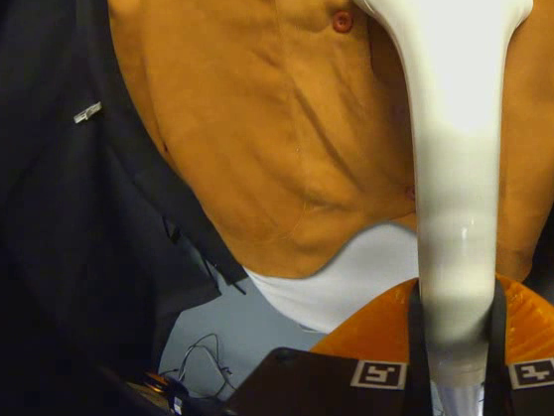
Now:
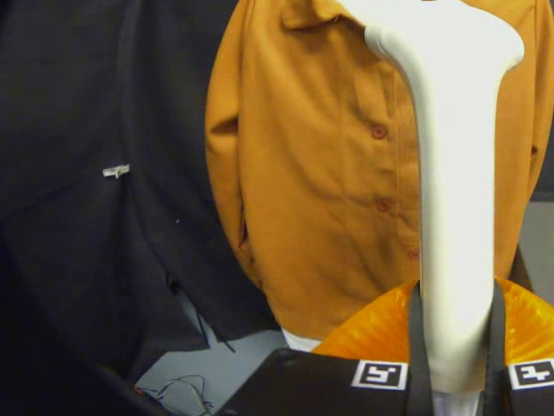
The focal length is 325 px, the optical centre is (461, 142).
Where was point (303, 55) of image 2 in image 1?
out of view
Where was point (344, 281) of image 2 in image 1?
[299, 178]
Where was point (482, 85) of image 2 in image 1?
moved
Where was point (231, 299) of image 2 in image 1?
hidden
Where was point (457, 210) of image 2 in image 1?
moved
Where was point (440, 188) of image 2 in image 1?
moved
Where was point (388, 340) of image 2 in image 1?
on the gripper
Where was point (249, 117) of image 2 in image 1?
out of view
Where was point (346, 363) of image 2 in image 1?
on the gripper
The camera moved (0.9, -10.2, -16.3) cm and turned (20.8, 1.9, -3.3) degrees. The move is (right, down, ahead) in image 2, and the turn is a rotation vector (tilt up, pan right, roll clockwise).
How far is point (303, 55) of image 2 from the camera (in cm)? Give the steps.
In image 1: out of view, so can't triangulate
Estimated depth ≈ 33.6 cm
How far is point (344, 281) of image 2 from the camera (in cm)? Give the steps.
In image 1: (299, 178)
Lens distortion: too large to triangulate
Estimated depth ≈ 37.9 cm
